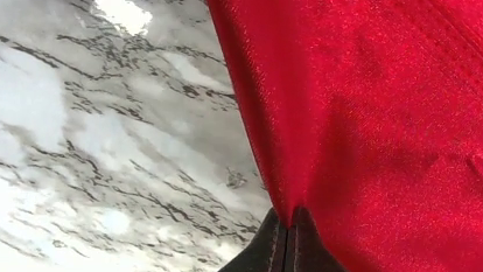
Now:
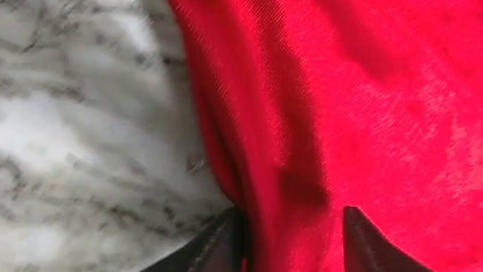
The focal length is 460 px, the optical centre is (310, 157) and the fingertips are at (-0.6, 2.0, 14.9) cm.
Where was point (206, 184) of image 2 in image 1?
[245, 198]
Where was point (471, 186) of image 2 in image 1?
out of view
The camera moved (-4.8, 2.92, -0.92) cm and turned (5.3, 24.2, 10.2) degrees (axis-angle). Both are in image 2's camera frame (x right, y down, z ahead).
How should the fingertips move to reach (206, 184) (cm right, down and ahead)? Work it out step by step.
Same point in image 1: (245, 198)
Lens distortion: small
With the camera's turn undone = (245, 198) rotated by (-5.3, -24.2, -10.2) degrees = (33, 285)
Parallax in x = 33 − 206 = -173 px
Pixels from centre = 33 − 310 = -277 px
Depth = (focal length × move right − pixels from centre × move ahead) ÷ parallax = (460 × (-4.8) − (-277) × (-0.92)) ÷ (-173) = (-2208 − 254.84) ÷ (-173) = -2462.84 ÷ (-173) = 14.2 cm
Right of the camera = (x − centre x) × depth ÷ focal length = (206 − 310) × 14.2 ÷ 460 = -3.2 cm
Down from the camera = (y − centre y) × depth ÷ focal length = (184 − 157) × 14.2 ÷ 460 = 0.8 cm
Offset = (right, down, depth) − fingertips = (-3.2, 0.8, 14.2) − (-0.6, 2.0, 14.9) = (-2.6, -1.2, -0.7) cm
Between the fingers? maybe
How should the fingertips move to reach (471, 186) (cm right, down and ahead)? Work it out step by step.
Same point in image 1: out of view, so can't triangulate
Estimated depth ≈ 20.2 cm
Right of the camera = (x − centre x) × depth ÷ focal length = (471 − 310) × 20.2 ÷ 460 = 7.1 cm
Down from the camera = (y − centre y) × depth ÷ focal length = (186 − 157) × 20.2 ÷ 460 = 1.3 cm
Offset = (right, down, depth) − fingertips = (7.1, 1.3, 20.2) − (-0.6, 2.0, 14.9) = (7.7, -0.7, 5.3) cm
Between the fingers? no
